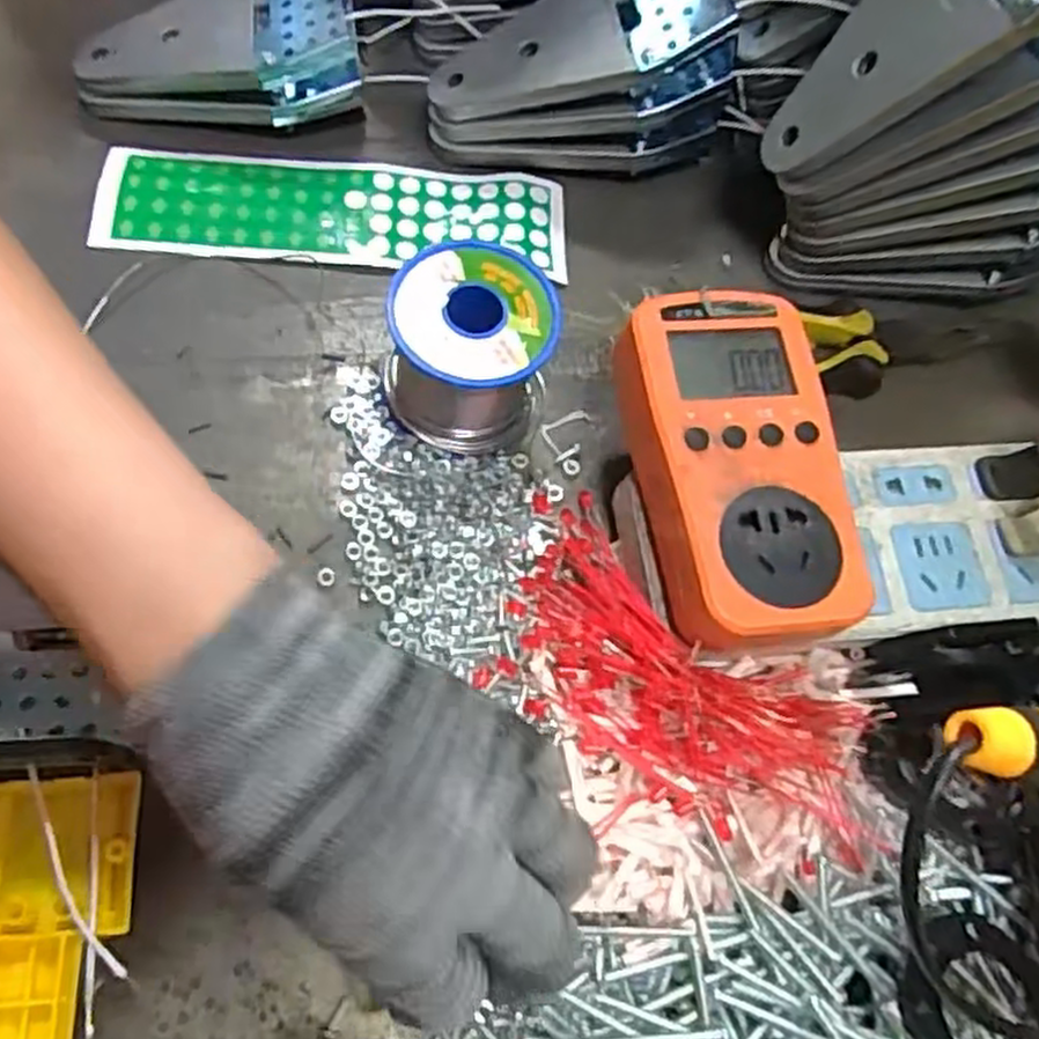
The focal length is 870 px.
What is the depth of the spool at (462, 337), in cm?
35.2
